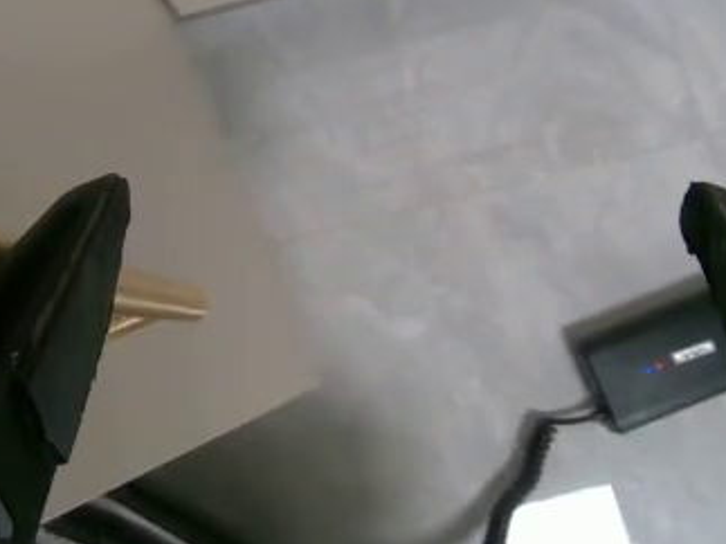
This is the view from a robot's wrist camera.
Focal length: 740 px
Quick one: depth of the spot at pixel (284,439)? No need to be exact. About 30in from the camera.
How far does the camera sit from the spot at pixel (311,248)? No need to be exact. Roughly 31in.
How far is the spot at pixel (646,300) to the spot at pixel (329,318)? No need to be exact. Around 13in, point to point.
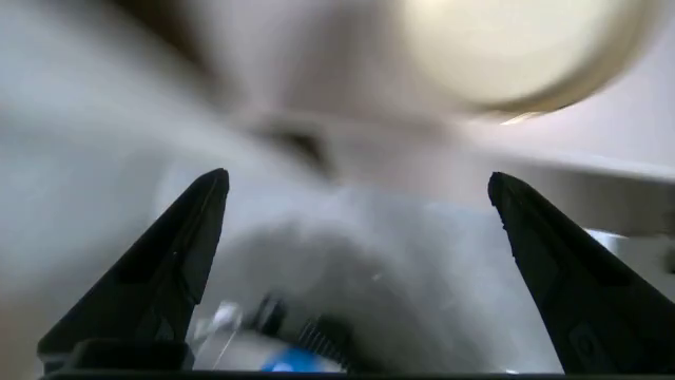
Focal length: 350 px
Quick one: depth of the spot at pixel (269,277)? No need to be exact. About 28in from the camera.
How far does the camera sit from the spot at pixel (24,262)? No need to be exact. Roughly 22in.
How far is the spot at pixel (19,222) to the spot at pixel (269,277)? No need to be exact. Around 16in, point to point.
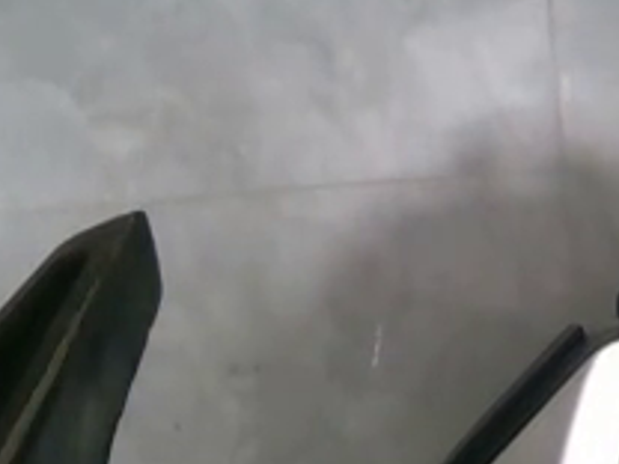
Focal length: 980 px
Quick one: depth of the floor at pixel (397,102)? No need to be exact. About 30in from the camera.
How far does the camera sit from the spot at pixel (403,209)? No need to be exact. Roughly 30in.
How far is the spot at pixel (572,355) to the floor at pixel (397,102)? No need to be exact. Around 12in, point to point.
